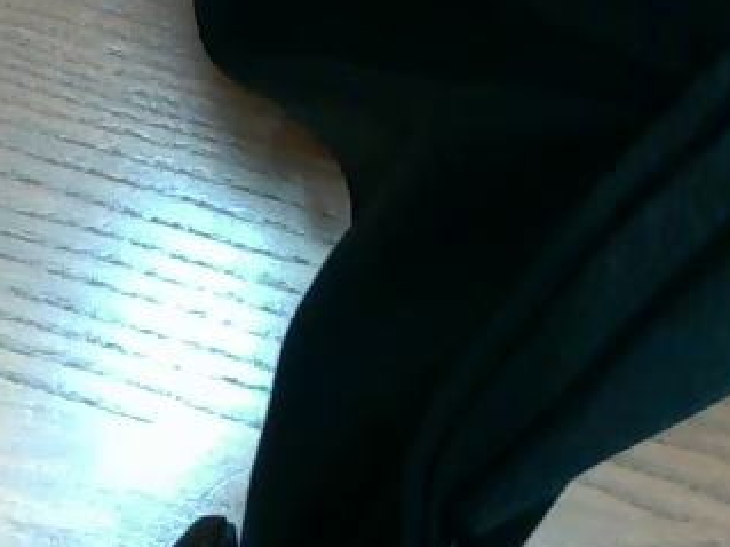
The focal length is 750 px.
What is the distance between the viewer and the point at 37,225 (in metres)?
0.156

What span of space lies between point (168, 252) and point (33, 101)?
0.134ft

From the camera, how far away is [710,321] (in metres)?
0.164

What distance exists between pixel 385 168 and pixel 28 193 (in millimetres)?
75

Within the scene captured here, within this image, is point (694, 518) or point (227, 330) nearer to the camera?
point (227, 330)

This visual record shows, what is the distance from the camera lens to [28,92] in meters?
0.147

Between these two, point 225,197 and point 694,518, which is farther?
point 694,518

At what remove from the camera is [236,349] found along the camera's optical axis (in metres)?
0.169

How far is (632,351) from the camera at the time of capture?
0.536 feet

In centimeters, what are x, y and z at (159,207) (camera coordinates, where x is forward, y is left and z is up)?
(15.7, 4.4, 1.4)

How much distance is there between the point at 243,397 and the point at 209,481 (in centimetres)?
2.5

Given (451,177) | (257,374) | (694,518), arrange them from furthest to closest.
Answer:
1. (694,518)
2. (257,374)
3. (451,177)

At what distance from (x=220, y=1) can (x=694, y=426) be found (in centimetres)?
14.8

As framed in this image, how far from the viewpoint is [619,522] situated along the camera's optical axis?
194 mm

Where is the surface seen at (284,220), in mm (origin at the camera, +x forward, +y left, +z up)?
(160, 17, 11)

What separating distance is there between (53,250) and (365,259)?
67 mm

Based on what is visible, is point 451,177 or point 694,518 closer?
point 451,177

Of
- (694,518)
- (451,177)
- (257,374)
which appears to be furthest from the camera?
(694,518)

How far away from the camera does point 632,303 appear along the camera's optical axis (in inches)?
6.28

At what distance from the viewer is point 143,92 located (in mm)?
149

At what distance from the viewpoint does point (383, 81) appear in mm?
147

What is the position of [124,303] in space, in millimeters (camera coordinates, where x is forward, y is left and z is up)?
(163, 54, -7)

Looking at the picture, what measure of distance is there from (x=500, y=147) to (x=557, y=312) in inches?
1.43
